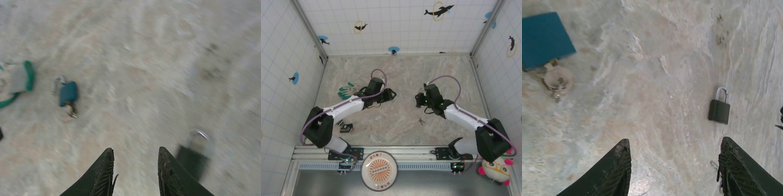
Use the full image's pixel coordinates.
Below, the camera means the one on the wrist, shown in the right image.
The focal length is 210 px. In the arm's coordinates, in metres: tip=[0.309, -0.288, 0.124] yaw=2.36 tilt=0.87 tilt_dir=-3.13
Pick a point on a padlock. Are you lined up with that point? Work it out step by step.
Padlock: pixel (720, 107)
Going straight down, the gripper lands at: (592, 125)
Error right in the image ≈ 0.161 m
Error up in the image ≈ 0.011 m
Image right, in the arm's axes = (cos(yaw), sin(yaw)) = (cos(2.36), sin(2.36)) = (-0.710, 0.704)
Image up, in the arm's axes = (-sin(yaw), cos(yaw)) = (-0.704, -0.710)
Move = error right × image right + error up × image up = 0.161 × (-0.710, 0.704) + 0.011 × (-0.704, -0.710) = (-0.122, 0.106) m
New position = tip + move = (0.309, -0.288) + (-0.122, 0.106) = (0.187, -0.182) m
Distance to move = √((-0.122)² + 0.106²) = 0.162 m
Lined up (within 0.02 m)? 0.162 ≥ 0.02, so no
